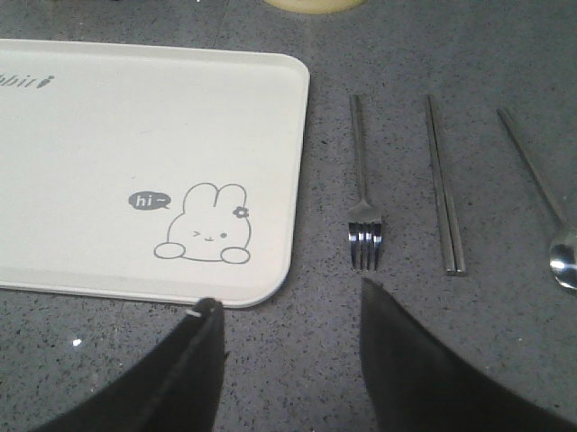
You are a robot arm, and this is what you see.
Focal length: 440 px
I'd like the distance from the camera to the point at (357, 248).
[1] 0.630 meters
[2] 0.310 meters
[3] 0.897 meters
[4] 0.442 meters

[2] 0.310 meters

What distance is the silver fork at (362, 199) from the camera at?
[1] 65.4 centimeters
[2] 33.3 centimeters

[2] 33.3 centimeters

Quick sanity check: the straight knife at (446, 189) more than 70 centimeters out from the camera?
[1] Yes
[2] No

[2] No

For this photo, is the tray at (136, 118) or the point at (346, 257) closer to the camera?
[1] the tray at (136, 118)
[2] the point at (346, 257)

[2] the point at (346, 257)

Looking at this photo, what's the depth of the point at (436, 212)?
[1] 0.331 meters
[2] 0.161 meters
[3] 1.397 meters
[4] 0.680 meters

[1] 0.331 meters

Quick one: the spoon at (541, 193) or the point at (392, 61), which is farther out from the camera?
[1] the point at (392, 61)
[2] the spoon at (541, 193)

[1] the point at (392, 61)

